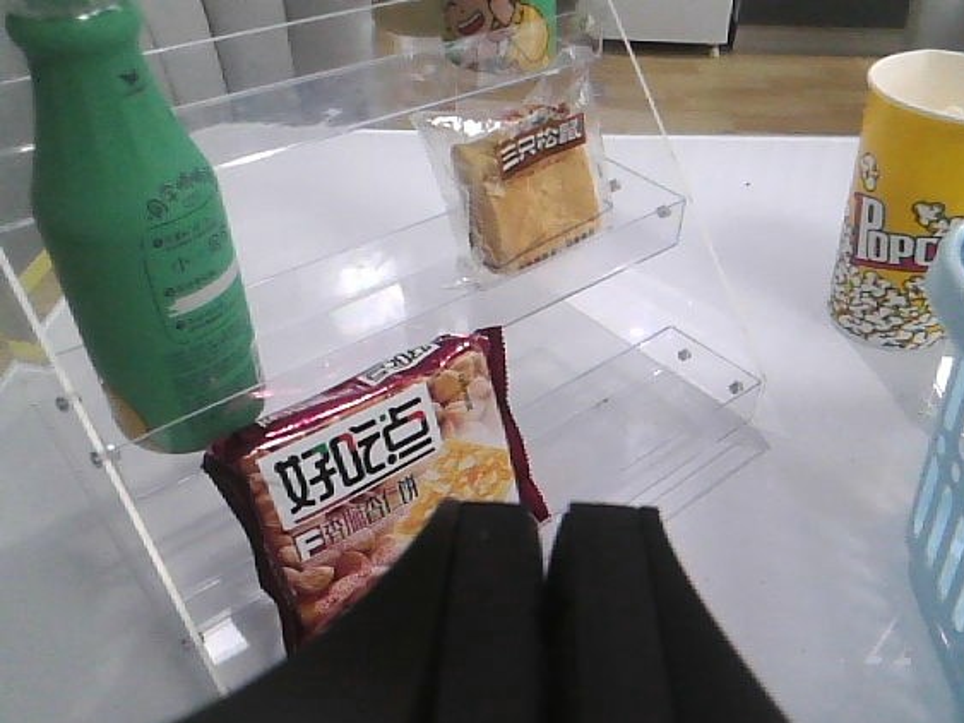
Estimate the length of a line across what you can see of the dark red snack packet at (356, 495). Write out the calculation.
Actual size ≈ 13.4 cm
Endpoints: (253, 545), (512, 422)
Size in the image = √((512 − 253)² + (545 − 422)²) = 287 px
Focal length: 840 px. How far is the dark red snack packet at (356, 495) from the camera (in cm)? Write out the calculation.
Depth = focal length × actual size / size in the image = 840 × 13.4 / 287 = 39.2 cm
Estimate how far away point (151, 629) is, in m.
0.420
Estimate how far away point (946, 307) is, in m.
0.342
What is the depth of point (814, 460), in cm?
52.1
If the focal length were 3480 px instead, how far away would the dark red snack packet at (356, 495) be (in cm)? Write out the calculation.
Depth = focal length × actual size / size in the image = 3480 × 13.4 / 287 = 162.5 cm
